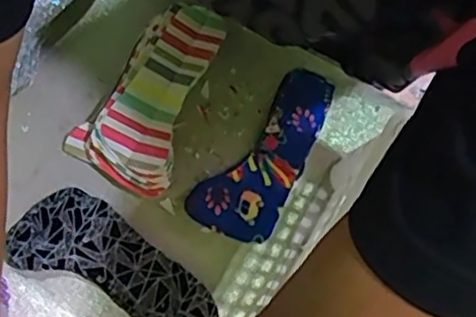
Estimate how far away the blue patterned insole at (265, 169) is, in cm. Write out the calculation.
Endpoints: (302, 68), (219, 232)
Actual span ~ 17.1 cm
Span in pixels = sqrt((302 - 219)**2 + (232 - 68)**2) = 184 px
Focal length ~ 650 px
Distance = focal length * actual span / span in pixels = 650 * 17.1 / 184 = 60.4 cm
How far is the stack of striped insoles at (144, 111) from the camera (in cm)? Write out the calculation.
Endpoints: (213, 11), (106, 178)
Actual span ~ 18.2 cm
Span in pixels = sqrt((213 - 106)**2 + (178 - 11)**2) = 198 px
Distance = focal length * actual span / span in pixels = 650 * 18.2 / 198 = 59.7 cm
